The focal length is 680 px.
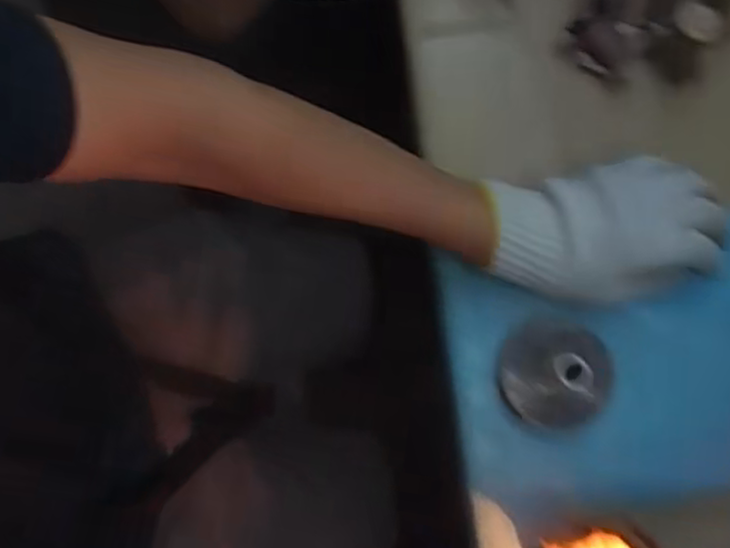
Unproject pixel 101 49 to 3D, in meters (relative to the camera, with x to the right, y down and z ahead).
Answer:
(-0.134, -0.114, 0.345)

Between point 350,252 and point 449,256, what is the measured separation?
0.205 metres

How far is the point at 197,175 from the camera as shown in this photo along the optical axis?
1.307 feet

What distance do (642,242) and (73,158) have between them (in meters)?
0.361

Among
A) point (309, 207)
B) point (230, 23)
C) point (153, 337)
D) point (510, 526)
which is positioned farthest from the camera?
point (153, 337)

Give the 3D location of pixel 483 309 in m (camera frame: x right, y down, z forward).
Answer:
(0.090, 0.027, 0.515)

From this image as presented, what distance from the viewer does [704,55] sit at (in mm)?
523

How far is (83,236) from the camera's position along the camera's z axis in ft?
1.980

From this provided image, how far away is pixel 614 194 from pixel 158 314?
402 millimetres

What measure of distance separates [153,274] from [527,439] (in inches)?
14.12

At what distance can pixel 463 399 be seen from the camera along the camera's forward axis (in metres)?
0.503

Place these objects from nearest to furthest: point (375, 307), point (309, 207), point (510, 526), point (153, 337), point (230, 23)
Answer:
point (309, 207) < point (510, 526) < point (230, 23) < point (153, 337) < point (375, 307)

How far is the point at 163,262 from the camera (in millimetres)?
629

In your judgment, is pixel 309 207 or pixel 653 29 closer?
pixel 309 207

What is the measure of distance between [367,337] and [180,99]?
0.410m

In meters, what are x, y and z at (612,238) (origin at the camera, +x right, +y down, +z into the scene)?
(0.170, -0.025, 0.469)

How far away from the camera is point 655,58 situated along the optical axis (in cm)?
53.4

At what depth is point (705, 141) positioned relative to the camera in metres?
0.587

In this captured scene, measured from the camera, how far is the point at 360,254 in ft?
2.322

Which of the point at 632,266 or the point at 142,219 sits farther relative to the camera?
the point at 142,219

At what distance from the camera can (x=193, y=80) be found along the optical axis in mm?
373

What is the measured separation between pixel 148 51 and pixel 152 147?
0.050 m

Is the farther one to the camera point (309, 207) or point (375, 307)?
point (375, 307)
